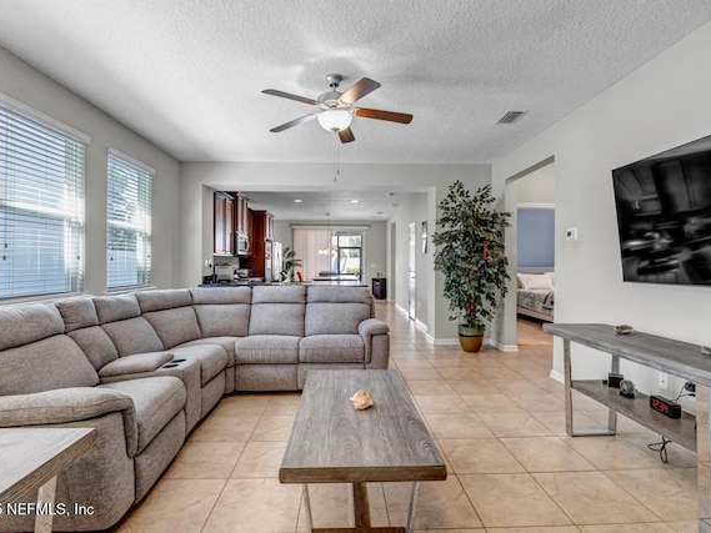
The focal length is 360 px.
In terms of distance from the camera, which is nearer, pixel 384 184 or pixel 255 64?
pixel 255 64

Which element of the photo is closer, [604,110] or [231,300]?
[604,110]

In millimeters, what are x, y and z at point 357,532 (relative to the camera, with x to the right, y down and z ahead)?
(10, 1112, 1490)

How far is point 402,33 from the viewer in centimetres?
226

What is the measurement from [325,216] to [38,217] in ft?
27.5

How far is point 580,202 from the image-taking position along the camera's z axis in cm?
330

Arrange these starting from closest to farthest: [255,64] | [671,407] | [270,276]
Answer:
[671,407] → [255,64] → [270,276]

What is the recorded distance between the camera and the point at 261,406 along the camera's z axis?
10.2 feet

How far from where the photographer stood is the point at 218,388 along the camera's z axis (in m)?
3.06

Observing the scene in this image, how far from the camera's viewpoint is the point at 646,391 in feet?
8.66

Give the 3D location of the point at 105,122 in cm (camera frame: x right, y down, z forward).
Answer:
(-245, -141, 349)

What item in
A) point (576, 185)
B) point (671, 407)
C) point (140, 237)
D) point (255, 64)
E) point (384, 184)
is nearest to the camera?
point (671, 407)

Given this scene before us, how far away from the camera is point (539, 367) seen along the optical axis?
166 inches

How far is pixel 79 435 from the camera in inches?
46.2

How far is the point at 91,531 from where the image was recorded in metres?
1.59

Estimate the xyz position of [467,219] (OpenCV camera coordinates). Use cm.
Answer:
(150, -63, 477)

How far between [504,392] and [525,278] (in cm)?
483

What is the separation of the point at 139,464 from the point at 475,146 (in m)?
4.50

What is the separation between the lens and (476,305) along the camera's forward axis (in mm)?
4880

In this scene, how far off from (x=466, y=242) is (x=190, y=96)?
3548 mm

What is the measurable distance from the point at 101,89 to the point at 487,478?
409cm

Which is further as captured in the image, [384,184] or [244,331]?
[384,184]

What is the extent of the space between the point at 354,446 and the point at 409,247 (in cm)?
686
